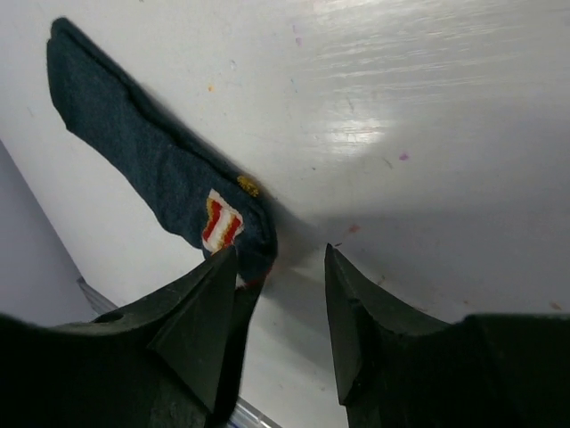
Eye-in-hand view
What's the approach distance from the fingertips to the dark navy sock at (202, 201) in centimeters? 4.9 centimeters
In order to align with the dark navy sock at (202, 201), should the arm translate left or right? Left
